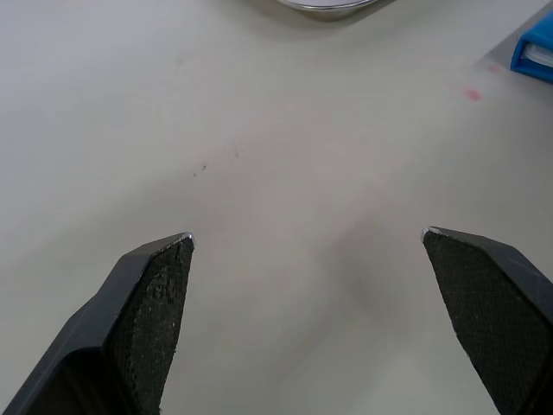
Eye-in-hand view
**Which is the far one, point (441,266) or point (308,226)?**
Point (308,226)

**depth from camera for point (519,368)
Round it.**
Roughly 6cm

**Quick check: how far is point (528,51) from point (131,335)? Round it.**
Roughly 26cm

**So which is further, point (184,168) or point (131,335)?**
Point (184,168)

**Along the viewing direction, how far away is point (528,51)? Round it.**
Roughly 21cm

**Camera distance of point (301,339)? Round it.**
Roughly 12cm

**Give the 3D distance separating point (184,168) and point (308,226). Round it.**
Roughly 8cm

